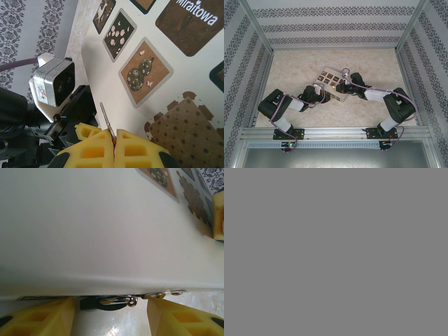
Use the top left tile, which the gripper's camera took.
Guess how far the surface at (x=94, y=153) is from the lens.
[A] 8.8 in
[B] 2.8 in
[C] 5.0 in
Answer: [B]
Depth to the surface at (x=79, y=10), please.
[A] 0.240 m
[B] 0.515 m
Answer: [B]
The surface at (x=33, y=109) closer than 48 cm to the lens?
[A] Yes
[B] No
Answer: [A]
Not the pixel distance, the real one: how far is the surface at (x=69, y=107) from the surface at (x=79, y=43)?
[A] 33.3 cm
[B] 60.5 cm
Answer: [A]
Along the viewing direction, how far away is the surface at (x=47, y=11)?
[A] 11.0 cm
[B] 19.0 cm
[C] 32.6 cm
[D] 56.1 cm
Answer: [D]
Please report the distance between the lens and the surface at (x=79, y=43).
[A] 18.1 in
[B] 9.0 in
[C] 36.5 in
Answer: [A]
